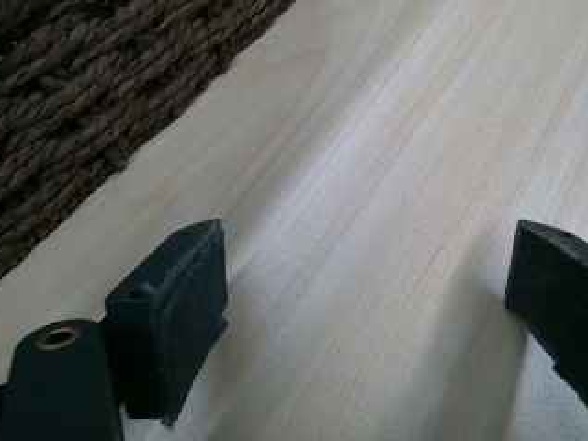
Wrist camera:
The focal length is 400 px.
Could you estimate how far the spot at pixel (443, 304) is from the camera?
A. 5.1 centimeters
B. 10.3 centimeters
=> B. 10.3 centimeters
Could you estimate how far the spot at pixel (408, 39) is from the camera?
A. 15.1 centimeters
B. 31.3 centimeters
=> A. 15.1 centimeters
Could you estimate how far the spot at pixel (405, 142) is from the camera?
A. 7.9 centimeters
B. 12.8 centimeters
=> B. 12.8 centimeters
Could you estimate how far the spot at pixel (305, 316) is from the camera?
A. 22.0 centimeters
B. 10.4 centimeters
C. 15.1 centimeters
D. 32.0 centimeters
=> B. 10.4 centimeters
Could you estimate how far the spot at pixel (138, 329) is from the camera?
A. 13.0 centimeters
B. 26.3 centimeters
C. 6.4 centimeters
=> C. 6.4 centimeters
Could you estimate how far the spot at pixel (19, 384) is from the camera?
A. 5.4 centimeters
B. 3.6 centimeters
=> A. 5.4 centimeters
